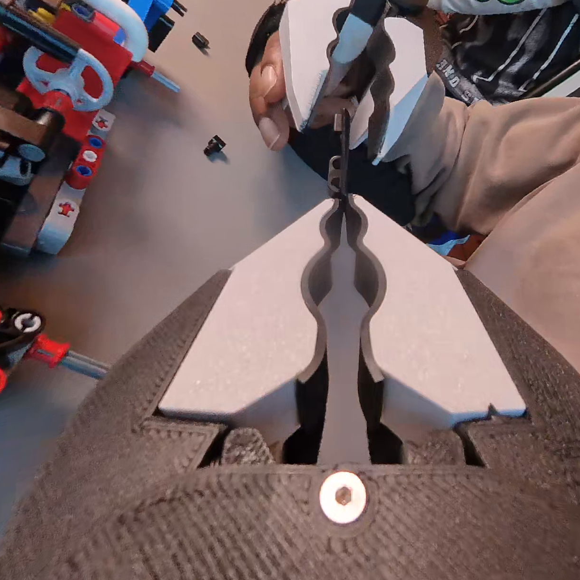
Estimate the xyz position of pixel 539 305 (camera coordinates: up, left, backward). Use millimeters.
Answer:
(-10, -173, -247)

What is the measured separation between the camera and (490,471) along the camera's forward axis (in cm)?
5.8

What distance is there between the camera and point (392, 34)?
171 mm

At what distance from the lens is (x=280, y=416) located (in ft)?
0.240

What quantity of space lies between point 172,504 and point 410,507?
0.100 feet

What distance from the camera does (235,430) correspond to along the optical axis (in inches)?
2.69

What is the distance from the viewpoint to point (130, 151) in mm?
194

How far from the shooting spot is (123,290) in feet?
0.542

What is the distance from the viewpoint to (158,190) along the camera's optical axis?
0.642ft

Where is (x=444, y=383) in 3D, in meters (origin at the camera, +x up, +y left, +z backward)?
(-0.016, -0.028, -0.069)

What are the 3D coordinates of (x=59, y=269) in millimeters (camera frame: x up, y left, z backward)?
(10, 82, -153)

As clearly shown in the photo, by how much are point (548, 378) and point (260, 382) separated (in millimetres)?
52

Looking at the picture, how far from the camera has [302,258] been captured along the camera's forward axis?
0.329 feet

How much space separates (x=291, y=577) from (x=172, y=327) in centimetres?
5.1

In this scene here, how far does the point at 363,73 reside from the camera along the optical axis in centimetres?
21.4
